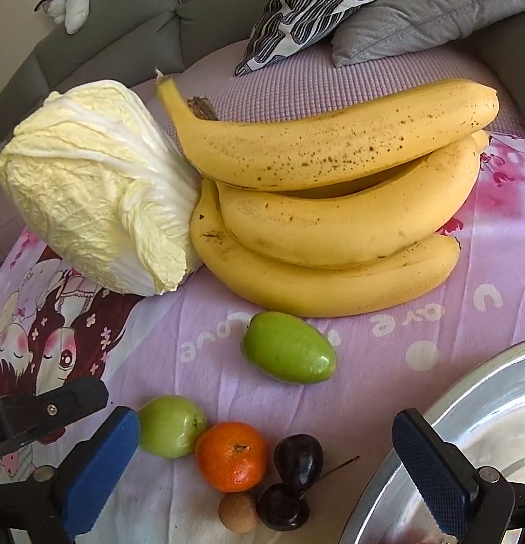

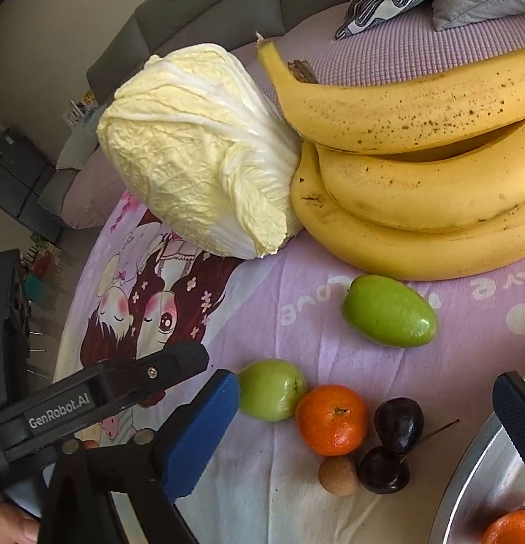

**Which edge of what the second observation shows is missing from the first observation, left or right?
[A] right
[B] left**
B

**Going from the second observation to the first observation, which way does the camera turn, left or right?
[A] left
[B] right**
B

